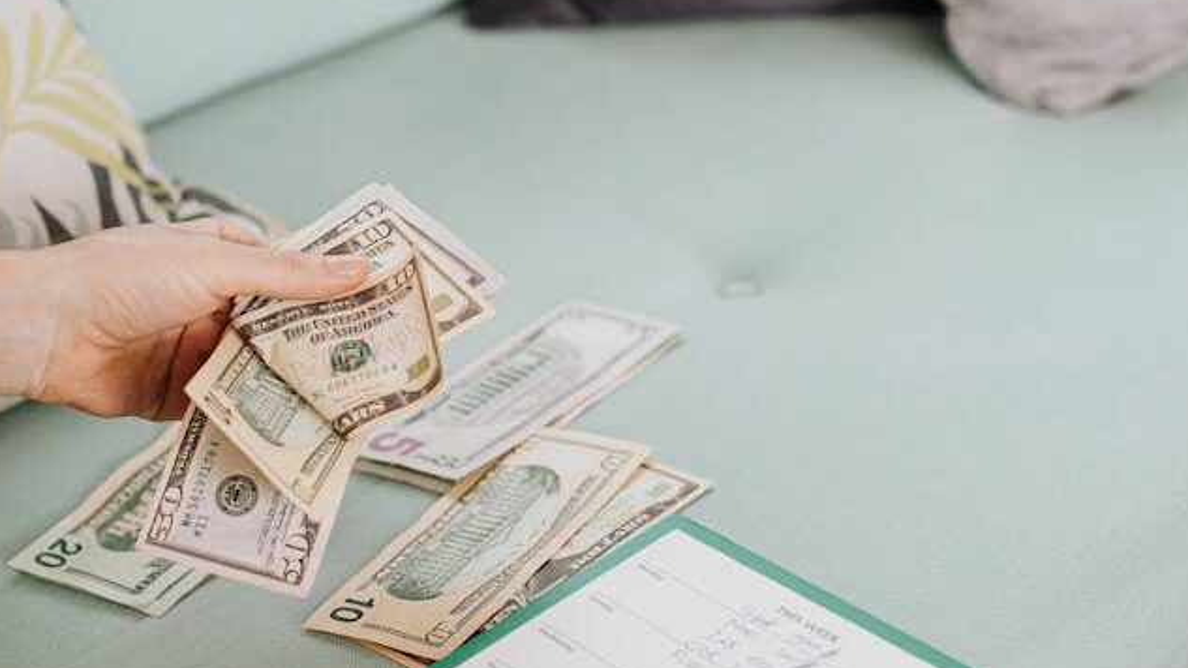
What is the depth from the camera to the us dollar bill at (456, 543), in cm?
108.4
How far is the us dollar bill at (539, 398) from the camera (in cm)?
124.0
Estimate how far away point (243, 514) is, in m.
1.043
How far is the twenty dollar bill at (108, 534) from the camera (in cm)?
110.8
